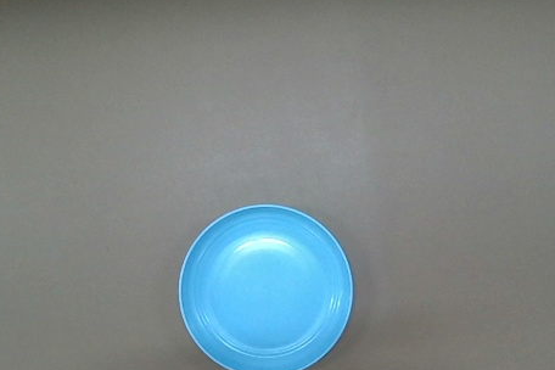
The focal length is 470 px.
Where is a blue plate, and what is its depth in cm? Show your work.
Position in the image: (265, 292)
Endpoints: (179, 291), (353, 291)
Size in pixels = 353 - 179 = 174 px
Actual size: about 19.8 cm
Depth = focal length * actual size / size in pixels = 470 * 19.8 / 174 = 53.5 cm
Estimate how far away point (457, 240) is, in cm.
56.3
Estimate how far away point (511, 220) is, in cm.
56.3
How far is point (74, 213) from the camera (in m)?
0.556
